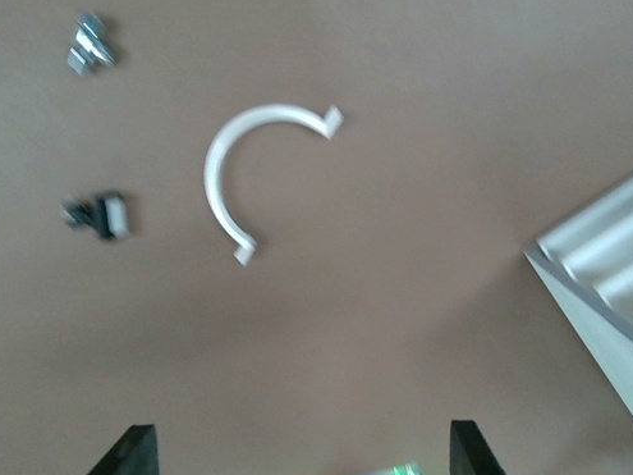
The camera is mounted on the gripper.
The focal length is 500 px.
estimated depth of the point at x=595, y=411:
62.8 centimeters
estimated depth of the point at x=237, y=246:
57.8 centimeters
estimated depth of the point at x=408, y=241:
57.3 centimeters
estimated depth of the point at x=171, y=225:
57.4 centimeters
estimated depth of the point at x=388, y=450:
64.9 centimeters
estimated depth of the point at x=437, y=360:
61.3 centimeters
